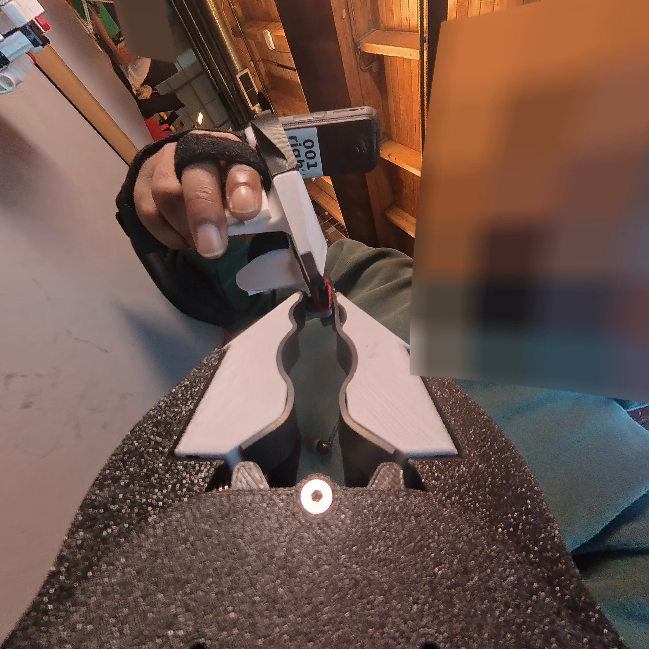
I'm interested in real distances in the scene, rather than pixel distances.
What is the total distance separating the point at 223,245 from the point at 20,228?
136 mm

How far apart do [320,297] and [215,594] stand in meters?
0.114

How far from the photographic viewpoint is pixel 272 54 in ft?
15.800

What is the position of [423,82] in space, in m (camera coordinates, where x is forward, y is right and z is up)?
(2.608, 0.950, 2.316)

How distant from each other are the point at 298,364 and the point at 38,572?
239 millimetres

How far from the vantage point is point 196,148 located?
0.488ft

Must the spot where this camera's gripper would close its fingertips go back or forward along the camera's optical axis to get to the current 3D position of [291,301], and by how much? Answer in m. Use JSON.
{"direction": "back", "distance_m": 0.030}

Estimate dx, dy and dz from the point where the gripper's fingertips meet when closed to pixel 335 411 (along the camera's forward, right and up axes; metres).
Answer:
(0.123, 0.011, -0.102)

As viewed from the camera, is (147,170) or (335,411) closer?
(147,170)

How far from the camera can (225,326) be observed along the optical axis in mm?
408

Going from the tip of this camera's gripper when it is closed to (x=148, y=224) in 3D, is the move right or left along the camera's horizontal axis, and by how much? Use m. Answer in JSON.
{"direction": "left", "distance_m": 0.123}

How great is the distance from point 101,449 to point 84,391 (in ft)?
0.106

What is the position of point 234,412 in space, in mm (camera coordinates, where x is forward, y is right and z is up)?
(73, -24, -24)

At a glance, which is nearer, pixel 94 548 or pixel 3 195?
pixel 94 548

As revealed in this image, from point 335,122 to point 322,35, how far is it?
4.321 m

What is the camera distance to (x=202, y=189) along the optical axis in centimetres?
14.4

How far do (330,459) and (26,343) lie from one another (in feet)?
0.733

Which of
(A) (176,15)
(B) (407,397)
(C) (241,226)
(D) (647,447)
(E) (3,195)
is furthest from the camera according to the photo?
(A) (176,15)

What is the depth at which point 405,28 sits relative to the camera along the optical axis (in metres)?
2.934

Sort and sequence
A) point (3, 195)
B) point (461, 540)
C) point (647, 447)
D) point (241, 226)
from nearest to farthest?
point (461, 540) < point (241, 226) < point (3, 195) < point (647, 447)

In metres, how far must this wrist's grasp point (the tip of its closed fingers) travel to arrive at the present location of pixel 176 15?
7.378

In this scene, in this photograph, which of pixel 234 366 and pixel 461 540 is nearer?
pixel 461 540

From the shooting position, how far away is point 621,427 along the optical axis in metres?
0.228

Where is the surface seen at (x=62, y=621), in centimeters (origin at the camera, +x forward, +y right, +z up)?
(4.0, -3.8, -4.3)

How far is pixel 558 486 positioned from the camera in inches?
8.25

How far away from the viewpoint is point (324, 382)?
0.295 metres

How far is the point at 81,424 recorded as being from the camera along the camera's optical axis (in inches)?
5.05
